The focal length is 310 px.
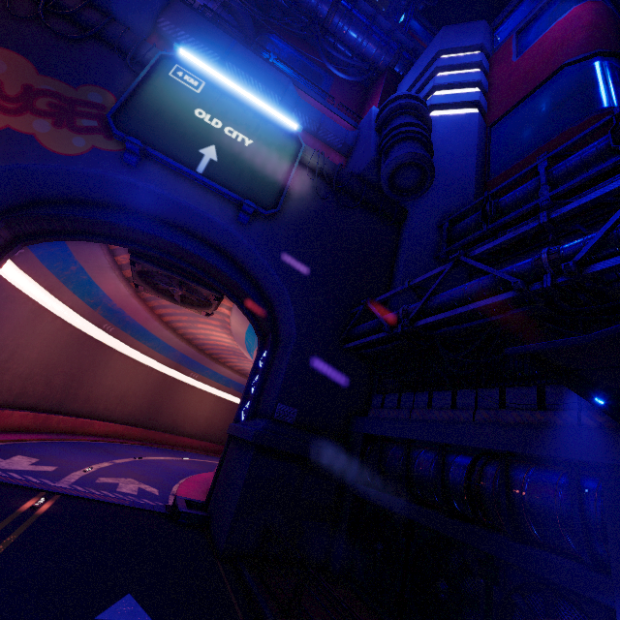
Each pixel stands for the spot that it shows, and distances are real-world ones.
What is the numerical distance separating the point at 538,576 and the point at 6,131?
20.7 metres

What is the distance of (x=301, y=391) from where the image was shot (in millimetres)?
13609

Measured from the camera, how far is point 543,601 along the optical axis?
640 centimetres

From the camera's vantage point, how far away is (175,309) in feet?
90.7

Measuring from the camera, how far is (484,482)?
818 cm

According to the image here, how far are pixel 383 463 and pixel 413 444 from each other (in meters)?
1.72

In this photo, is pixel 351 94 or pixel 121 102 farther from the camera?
pixel 351 94

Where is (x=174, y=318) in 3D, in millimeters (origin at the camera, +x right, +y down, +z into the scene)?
(-13058, 796, 29953)

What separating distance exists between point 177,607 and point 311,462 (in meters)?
6.29

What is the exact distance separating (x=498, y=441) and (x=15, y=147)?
18.5 m

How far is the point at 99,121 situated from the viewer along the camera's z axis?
42.4ft

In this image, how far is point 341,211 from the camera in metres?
17.5

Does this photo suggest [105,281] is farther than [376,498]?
Yes

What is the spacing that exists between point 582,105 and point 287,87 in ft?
53.9

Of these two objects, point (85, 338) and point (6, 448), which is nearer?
point (6, 448)

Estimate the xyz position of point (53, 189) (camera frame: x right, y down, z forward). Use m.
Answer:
(-10.65, -5.02, 12.89)

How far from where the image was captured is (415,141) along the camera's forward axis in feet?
52.2

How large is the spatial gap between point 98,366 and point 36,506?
66.9 feet

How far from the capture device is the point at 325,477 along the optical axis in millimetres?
12602

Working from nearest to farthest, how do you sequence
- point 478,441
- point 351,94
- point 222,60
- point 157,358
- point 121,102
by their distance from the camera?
point 478,441 < point 121,102 < point 222,60 < point 157,358 < point 351,94

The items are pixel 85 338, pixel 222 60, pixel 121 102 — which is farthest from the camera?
pixel 85 338

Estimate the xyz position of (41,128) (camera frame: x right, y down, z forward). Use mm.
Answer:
(-10318, -6972, 11898)

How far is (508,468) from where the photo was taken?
7.76m
